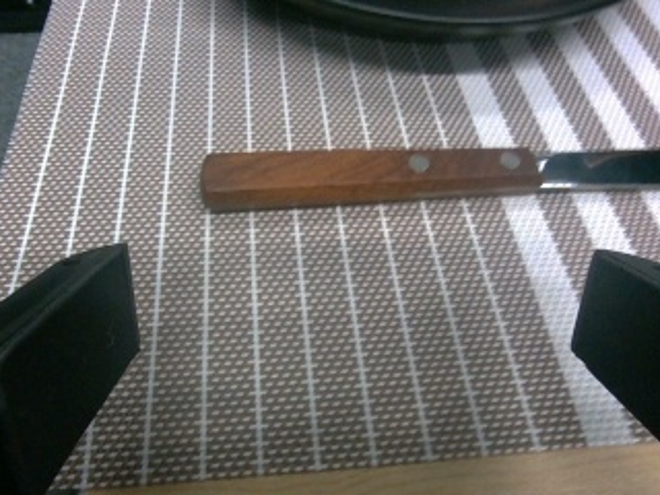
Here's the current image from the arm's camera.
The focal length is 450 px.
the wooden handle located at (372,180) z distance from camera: 13 centimetres
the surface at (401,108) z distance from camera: 16 centimetres
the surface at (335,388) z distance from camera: 11 centimetres
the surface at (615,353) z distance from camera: 8 centimetres
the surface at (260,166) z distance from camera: 13 centimetres
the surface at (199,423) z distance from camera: 10 centimetres
